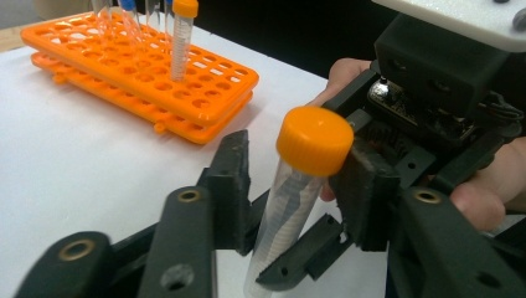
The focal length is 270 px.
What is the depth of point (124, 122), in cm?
29.1
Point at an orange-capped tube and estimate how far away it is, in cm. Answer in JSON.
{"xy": [316, 134], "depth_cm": 7.7}
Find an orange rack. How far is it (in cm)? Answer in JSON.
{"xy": [119, 71], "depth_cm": 27.6}
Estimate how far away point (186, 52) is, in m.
0.26
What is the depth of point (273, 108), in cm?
37.4
